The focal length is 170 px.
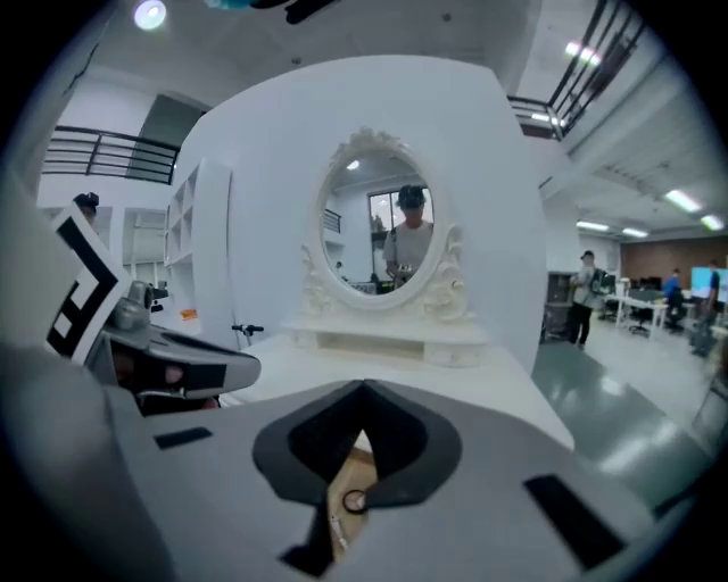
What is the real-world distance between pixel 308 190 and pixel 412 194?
1.507 feet

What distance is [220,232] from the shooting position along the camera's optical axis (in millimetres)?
910

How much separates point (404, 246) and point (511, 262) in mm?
391

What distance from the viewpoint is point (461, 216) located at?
1.685 feet

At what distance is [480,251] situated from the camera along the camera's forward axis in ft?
1.686

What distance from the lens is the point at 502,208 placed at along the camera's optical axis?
469 mm

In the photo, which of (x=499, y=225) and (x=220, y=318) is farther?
(x=220, y=318)

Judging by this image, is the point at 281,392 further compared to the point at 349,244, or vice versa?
the point at 349,244

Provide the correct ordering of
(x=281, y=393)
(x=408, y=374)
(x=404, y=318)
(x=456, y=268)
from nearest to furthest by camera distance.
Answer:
(x=281, y=393)
(x=408, y=374)
(x=456, y=268)
(x=404, y=318)

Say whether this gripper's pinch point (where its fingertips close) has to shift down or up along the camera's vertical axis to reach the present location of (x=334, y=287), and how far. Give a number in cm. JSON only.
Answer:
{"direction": "up", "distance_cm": 8.2}

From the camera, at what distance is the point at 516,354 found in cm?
50.8

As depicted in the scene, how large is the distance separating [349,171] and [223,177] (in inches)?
39.29

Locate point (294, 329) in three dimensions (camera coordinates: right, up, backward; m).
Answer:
(-0.286, -0.139, -0.645)

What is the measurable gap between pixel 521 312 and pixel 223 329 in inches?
63.72

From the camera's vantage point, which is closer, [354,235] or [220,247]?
[354,235]

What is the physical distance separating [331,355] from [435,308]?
39.8cm

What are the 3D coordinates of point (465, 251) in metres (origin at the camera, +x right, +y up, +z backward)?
(0.339, 0.144, -0.527)

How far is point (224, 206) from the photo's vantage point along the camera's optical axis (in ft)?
2.983

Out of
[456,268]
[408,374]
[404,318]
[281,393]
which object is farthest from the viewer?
[404,318]

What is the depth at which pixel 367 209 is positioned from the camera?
2.119 feet

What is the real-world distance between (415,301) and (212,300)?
3.986ft

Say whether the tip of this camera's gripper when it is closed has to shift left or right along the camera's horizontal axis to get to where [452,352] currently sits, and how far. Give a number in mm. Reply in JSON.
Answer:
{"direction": "right", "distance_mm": 252}

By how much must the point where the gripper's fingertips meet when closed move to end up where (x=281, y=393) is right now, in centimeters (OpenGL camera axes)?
(-20.6, -19.9, -26.4)

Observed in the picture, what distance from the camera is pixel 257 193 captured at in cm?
82.4

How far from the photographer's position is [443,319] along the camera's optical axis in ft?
1.823

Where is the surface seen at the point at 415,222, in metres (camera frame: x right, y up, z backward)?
(0.182, 0.264, -0.588)

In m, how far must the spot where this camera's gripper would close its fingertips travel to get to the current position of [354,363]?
0.450
